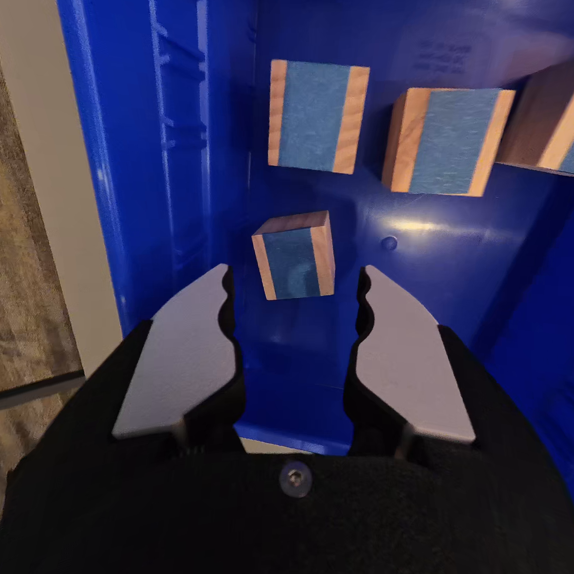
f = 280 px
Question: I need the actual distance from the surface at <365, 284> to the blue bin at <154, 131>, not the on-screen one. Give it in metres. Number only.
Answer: 0.095

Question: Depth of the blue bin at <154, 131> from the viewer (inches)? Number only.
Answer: 3.6

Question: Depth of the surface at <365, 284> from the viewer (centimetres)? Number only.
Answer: 11.9

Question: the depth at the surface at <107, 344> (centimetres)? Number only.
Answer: 25.8

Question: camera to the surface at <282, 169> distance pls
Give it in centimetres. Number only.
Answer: 16.3

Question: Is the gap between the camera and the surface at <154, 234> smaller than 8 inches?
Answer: Yes

